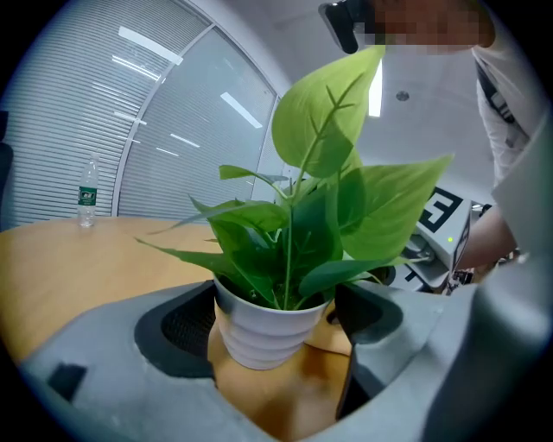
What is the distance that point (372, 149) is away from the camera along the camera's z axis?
250.6cm

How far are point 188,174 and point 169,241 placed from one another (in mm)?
641

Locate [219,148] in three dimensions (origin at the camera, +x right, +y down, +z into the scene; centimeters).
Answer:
(-46.7, -56.9, 93.8)

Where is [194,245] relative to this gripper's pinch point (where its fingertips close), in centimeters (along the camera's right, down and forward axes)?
(-27.2, 3.3, 26.3)

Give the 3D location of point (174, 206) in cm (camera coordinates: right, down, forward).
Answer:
(-68.8, -8.0, 73.7)

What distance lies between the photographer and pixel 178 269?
0.740 feet

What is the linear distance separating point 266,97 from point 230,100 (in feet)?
1.941

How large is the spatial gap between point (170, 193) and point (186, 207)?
14.6cm

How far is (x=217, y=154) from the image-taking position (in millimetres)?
931

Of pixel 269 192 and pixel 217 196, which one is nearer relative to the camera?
pixel 217 196

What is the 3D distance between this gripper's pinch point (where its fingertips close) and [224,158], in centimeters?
113.9

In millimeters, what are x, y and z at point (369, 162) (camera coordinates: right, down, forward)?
(2187, -1336, 2593)

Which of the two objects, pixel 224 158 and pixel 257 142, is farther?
pixel 257 142

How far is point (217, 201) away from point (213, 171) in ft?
0.814

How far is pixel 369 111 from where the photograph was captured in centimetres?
154.1

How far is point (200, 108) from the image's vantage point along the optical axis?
2.276 ft

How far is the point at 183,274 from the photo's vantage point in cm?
21.6

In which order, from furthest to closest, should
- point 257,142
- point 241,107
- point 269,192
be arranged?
point 269,192
point 257,142
point 241,107

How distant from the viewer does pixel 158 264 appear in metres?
0.213

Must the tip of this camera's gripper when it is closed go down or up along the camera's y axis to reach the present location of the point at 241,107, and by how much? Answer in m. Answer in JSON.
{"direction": "up", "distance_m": 1.101}

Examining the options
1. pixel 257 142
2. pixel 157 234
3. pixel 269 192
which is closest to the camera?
pixel 157 234

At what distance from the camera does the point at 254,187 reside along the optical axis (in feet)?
4.483

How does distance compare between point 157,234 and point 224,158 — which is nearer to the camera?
point 157,234

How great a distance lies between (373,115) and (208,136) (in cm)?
254.4

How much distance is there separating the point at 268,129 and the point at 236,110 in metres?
0.492

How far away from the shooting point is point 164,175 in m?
0.644
